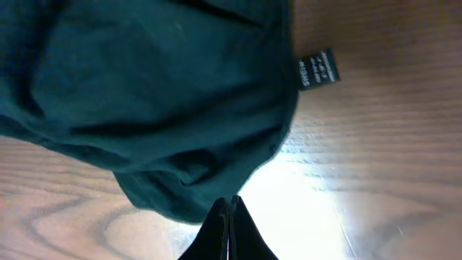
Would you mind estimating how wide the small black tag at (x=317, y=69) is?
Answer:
Around 0.022 m.
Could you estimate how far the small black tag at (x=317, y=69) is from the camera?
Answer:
Around 0.147 m.
